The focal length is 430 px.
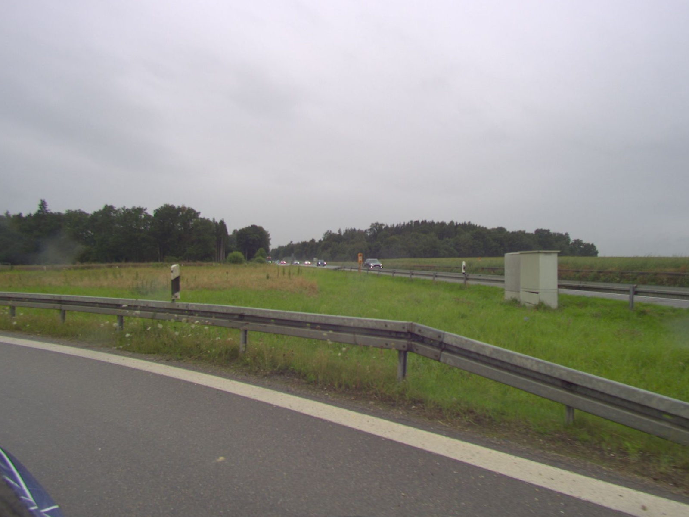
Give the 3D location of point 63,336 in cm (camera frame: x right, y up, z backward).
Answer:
(-539, -144, -838)

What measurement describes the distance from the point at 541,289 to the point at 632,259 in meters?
20.7

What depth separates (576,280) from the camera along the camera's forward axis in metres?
13.9

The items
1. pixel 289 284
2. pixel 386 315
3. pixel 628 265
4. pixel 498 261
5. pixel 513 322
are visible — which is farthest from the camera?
pixel 498 261

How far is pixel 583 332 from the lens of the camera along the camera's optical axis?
8190 mm

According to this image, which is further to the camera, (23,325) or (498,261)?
(498,261)

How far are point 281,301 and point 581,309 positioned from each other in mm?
8657

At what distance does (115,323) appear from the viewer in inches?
362

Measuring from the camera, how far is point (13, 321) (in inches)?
376

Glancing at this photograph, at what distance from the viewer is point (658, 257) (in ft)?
85.9

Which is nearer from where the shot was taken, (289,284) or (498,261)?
(289,284)

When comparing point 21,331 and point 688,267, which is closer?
point 21,331

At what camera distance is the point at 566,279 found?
14.2m

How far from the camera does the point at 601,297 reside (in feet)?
44.2

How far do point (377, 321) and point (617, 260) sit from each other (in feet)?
88.2

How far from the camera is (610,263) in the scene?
28959 millimetres

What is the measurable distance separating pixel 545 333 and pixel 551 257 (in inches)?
209

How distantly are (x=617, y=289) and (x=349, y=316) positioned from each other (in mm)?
8276

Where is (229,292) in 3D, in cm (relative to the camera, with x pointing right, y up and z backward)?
(-409, -118, -1541)

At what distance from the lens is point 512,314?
10.6m

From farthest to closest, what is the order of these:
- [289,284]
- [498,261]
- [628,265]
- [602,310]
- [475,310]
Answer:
[498,261] → [628,265] → [289,284] → [602,310] → [475,310]

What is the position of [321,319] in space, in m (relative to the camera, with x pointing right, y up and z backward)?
(-0.46, -1.22, -8.87)

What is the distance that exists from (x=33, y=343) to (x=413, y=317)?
7181 mm
